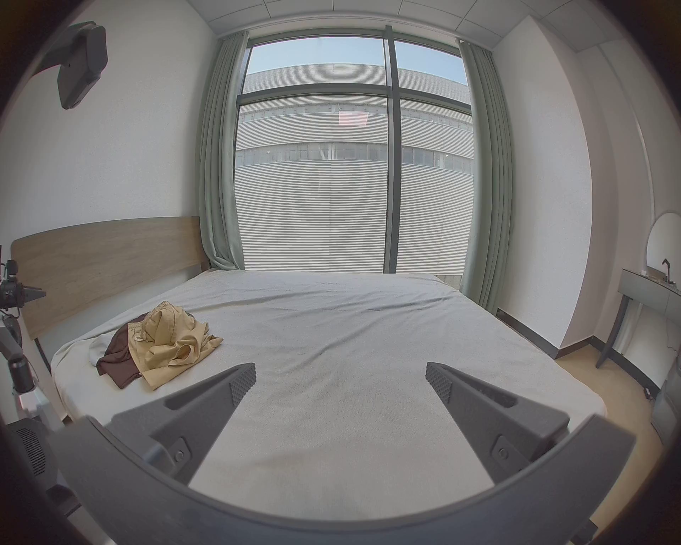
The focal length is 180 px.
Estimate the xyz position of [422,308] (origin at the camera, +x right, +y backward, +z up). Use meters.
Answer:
(0.399, -0.838, -0.176)

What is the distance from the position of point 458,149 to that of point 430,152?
0.299m

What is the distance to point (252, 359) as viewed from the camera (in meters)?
0.491

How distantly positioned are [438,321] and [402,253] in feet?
2.830

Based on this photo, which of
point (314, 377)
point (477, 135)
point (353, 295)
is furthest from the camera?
point (477, 135)

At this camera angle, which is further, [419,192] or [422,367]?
[419,192]

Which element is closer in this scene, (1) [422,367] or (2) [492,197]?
(1) [422,367]

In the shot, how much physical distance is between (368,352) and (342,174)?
54.82 inches

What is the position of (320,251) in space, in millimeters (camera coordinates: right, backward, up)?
(-169, -1588, 188)

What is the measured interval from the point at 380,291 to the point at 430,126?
1.494m

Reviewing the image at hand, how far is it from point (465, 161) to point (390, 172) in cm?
72.9

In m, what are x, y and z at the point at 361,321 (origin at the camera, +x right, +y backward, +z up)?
(0.089, -0.732, -0.198)

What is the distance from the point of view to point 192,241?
1232mm

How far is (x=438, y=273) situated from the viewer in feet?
4.981

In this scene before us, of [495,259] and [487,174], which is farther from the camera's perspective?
[495,259]

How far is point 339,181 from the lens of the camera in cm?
144.7

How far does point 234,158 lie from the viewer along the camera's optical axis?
1.321 metres

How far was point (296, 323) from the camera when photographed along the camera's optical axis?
2.303 ft

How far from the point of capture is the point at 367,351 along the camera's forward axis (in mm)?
548

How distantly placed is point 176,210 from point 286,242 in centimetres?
95.3

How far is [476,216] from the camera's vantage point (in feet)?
4.194

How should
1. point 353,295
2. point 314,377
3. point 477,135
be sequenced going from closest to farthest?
1. point 314,377
2. point 353,295
3. point 477,135

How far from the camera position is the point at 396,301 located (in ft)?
3.049
